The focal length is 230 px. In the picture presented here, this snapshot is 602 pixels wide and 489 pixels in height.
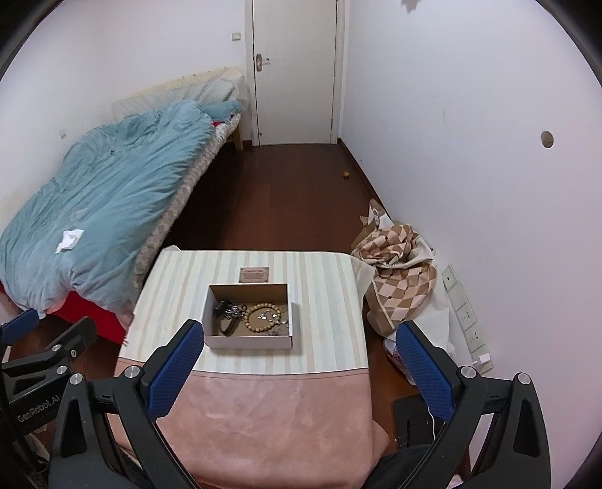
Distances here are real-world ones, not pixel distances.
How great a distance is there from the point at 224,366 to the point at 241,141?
7.665 feet

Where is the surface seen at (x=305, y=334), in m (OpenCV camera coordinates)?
(0.013, 0.168, 0.475)

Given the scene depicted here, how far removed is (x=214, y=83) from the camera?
1624 millimetres

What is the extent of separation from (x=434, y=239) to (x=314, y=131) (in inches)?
75.25

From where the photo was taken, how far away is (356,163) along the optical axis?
1.87 meters

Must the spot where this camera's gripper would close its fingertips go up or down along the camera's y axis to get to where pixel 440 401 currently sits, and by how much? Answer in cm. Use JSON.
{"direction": "down", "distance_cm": 1.9}

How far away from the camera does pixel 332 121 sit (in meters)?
2.17

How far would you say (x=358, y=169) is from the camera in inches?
71.39

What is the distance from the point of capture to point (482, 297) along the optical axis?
58.2 cm

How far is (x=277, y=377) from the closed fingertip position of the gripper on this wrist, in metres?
0.35

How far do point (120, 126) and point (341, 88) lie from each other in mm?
2139

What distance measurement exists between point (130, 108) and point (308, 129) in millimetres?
2013

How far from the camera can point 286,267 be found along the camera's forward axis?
23.61 inches

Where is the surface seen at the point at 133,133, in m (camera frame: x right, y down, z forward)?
(-1.367, -1.008, 1.344)

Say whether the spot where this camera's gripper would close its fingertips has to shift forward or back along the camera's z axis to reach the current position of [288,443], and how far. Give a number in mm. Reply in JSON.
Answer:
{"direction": "forward", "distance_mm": 187}

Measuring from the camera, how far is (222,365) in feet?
1.38

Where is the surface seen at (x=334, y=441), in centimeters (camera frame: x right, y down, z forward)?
(6.3, 33.6, 31.9)

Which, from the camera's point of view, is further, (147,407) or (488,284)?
(488,284)

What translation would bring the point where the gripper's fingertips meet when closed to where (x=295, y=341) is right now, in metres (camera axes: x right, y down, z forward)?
(-0.009, 0.143, 0.333)

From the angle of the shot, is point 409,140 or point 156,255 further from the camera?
point 409,140

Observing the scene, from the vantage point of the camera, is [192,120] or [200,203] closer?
[192,120]

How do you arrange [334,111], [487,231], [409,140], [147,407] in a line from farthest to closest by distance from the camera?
[334,111] → [409,140] → [487,231] → [147,407]

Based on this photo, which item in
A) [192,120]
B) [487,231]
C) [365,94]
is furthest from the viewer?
[365,94]

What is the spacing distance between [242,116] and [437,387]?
2553 mm

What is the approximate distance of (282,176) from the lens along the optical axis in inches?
71.87

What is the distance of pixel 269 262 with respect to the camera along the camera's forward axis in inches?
24.03

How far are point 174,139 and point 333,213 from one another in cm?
108.4
